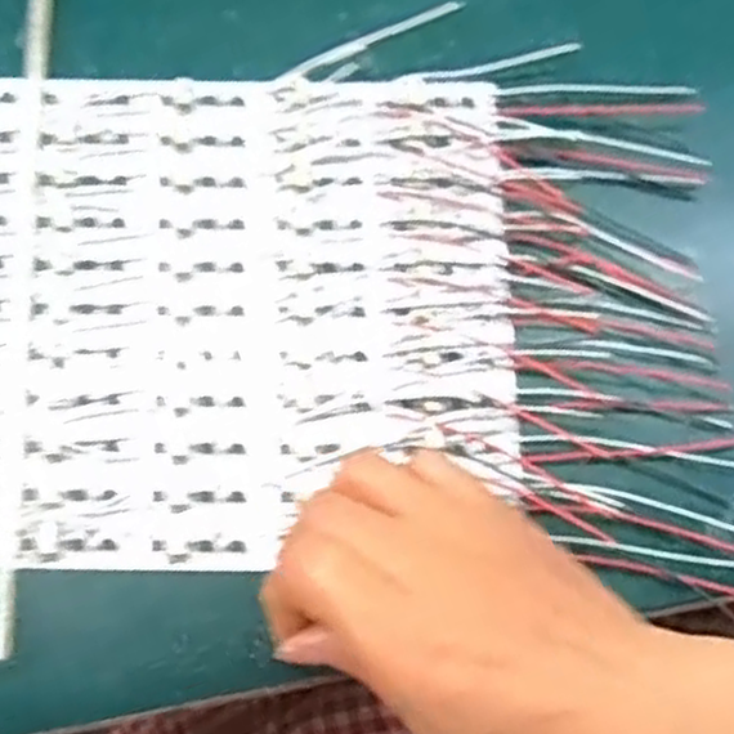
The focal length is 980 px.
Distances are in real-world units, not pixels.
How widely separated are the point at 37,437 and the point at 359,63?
199mm

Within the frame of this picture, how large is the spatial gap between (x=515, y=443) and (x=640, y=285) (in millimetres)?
83

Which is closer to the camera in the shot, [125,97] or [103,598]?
[103,598]

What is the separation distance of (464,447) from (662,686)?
11.4 cm

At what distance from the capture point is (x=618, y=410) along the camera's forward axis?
0.390 m

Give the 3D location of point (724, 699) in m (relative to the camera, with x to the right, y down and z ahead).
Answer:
(0.095, 0.092, 0.282)

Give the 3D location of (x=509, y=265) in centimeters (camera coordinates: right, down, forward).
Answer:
(5.1, -3.8, 39.2)

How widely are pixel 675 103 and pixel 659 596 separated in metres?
0.194

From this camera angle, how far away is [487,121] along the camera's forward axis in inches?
16.26

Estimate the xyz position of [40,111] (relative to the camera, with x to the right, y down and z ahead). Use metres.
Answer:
(-0.132, -0.103, 0.383)

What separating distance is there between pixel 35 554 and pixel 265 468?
0.291 feet

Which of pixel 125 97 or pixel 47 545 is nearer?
pixel 47 545

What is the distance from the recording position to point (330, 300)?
378 millimetres

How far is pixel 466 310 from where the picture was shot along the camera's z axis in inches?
15.20

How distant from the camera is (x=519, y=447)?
0.370m

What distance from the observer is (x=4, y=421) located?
13.41 inches

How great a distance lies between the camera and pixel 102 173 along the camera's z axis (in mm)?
380

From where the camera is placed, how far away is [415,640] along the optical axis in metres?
0.263

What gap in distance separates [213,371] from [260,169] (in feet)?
0.280

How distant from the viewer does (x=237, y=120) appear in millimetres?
395

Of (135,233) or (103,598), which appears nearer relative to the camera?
(103,598)
